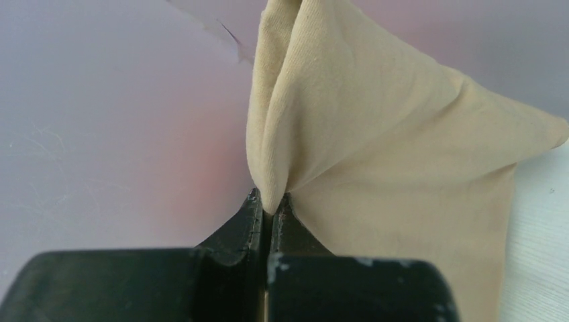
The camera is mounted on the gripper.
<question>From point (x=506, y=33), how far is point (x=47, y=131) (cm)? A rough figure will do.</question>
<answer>50 centimetres</answer>
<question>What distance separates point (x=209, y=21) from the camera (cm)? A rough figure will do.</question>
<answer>35 centimetres</answer>
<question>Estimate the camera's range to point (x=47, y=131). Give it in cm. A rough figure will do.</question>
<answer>30 centimetres</answer>
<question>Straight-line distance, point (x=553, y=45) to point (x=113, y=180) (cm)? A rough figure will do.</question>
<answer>49 centimetres</answer>
